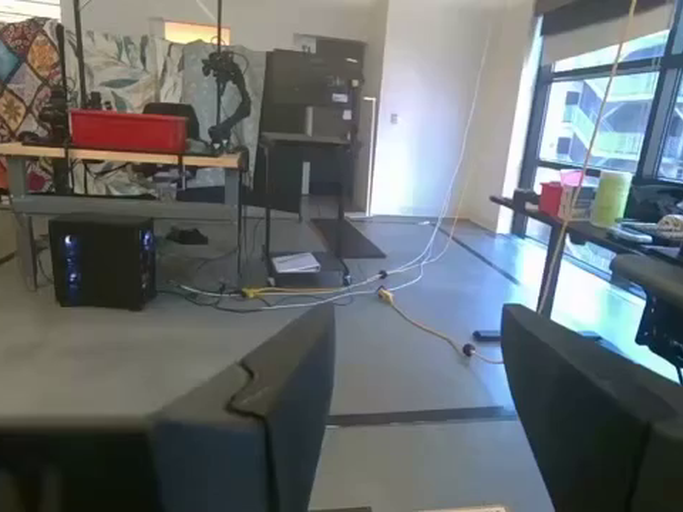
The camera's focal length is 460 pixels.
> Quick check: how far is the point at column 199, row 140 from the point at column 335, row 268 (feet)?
distance from the point at column 199, row 140 to the point at column 335, row 268 is roughly 4.1 feet
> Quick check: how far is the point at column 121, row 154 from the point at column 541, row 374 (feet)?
distance from the point at column 121, row 154 to the point at column 541, row 374 is roughly 9.2 feet
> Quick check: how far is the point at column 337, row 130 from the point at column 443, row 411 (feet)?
distance from the point at column 337, row 130 to the point at column 443, row 411 is roughly 6.2 feet
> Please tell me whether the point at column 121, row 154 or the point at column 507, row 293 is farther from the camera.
Given the point at column 121, row 154 and the point at column 507, row 293, the farther one from the lens is the point at column 507, row 293.
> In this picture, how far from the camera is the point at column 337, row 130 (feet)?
In this image, the depth of the point at column 337, row 130 is roughly 9.9 feet.
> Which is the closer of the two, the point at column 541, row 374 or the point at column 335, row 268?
Comparing the point at column 541, row 374 and the point at column 335, row 268, the smaller distance from the camera belongs to the point at column 541, row 374.
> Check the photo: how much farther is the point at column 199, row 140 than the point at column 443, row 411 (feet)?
The front-to-back separation from the point at column 443, row 411 back to the point at column 199, row 140 is 3.7 feet.
